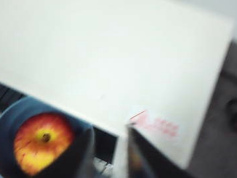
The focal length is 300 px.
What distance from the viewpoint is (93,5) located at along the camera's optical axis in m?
0.363

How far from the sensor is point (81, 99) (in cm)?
29.5

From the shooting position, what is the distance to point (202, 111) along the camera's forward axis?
1.006 feet

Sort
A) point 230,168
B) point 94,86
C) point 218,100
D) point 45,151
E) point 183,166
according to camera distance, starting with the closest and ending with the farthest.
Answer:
point 183,166 < point 94,86 < point 45,151 < point 230,168 < point 218,100

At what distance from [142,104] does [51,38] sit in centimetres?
12.6

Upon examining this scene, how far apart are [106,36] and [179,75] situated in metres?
0.094

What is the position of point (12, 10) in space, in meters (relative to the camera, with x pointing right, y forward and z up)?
(-0.124, 0.346, 0.093)

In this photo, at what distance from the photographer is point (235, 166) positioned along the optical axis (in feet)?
1.631

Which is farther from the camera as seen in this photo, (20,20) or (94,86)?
(20,20)

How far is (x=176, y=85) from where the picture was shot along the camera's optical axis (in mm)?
317

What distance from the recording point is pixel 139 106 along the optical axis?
0.300m

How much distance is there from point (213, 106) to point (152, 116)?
0.292 m

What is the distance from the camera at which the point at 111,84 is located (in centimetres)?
30.7

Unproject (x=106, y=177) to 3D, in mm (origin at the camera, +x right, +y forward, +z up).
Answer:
(-17, 427, -125)

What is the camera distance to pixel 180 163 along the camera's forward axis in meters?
0.278

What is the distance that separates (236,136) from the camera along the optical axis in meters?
0.525

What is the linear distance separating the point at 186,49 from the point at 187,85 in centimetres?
4.9

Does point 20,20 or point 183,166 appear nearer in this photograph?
point 183,166

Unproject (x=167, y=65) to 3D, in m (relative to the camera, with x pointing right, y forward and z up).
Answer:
(0.054, 0.329, 0.026)

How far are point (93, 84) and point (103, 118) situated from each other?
0.128ft

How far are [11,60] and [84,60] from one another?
0.076 m

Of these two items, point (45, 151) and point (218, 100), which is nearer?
point (45, 151)

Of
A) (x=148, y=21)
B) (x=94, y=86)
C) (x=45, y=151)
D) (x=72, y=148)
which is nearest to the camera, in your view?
(x=72, y=148)
